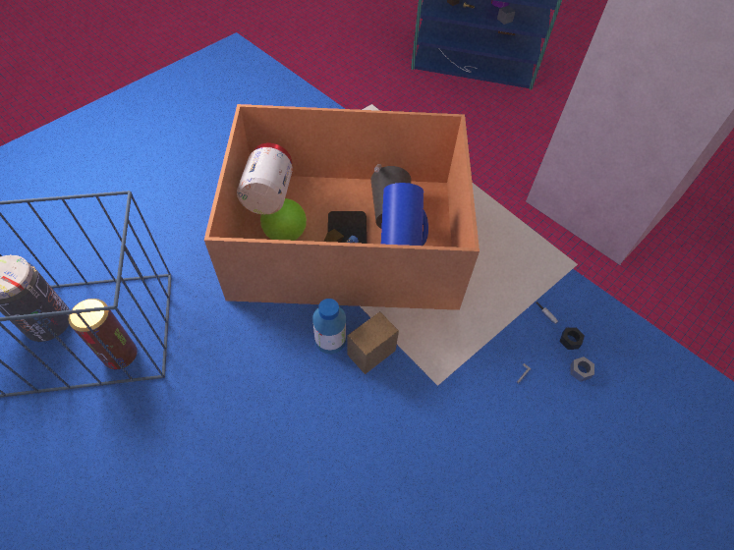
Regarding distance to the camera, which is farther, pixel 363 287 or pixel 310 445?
pixel 363 287

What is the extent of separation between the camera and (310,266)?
837 mm

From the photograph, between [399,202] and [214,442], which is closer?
[214,442]

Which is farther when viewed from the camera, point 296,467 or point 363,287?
point 363,287

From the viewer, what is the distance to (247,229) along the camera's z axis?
3.322 ft

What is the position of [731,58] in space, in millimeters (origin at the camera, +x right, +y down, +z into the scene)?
(955, -568, 1422)

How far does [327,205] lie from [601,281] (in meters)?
1.416

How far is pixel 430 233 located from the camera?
3.350 ft

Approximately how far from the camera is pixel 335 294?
2.957 ft

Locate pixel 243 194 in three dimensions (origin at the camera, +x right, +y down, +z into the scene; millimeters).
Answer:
(-203, -132, 894)

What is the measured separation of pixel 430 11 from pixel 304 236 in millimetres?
1969

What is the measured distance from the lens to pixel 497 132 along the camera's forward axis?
99.19 inches

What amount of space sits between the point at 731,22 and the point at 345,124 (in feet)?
3.621

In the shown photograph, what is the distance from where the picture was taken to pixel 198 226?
3.338 ft

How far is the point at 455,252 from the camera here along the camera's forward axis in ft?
2.614

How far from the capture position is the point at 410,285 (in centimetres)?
87.3

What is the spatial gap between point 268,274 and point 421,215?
26.9 centimetres
